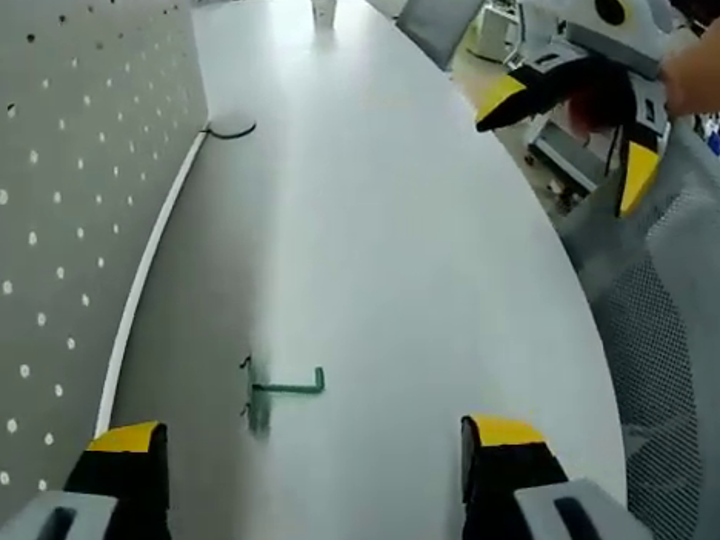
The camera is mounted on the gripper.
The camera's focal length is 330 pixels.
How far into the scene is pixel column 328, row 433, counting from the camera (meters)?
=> 0.157
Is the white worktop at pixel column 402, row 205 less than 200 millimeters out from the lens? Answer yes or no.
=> no
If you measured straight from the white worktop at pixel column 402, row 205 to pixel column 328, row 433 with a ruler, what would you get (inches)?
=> 7.3
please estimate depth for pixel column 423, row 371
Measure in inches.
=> 7.3
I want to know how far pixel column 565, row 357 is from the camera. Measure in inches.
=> 7.9
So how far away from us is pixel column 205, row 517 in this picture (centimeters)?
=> 11.7
